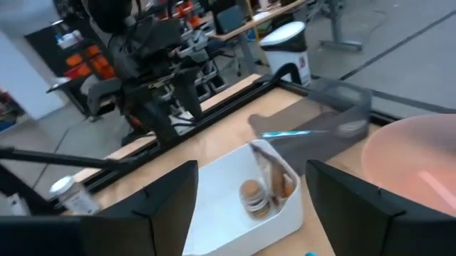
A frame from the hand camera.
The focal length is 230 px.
Query: What is the position of the spice jar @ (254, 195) in millimetres, measured from the camera along the axes x right, y down, z forward?
Result: [36, 95, 333]
Query: Give the white lid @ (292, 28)'s coordinates in the camera frame, in millimetres, with axes x right, y down, z forward.
Result: [614, -975, 2211]
